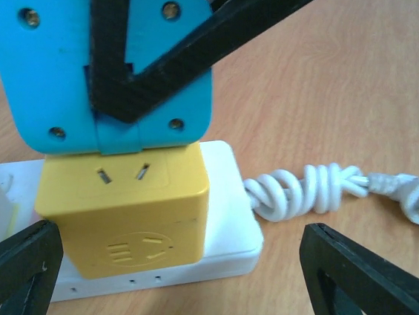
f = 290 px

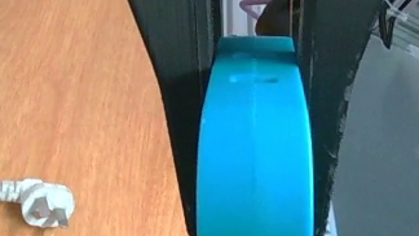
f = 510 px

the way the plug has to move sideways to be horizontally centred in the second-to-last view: right.
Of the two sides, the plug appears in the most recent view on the left.
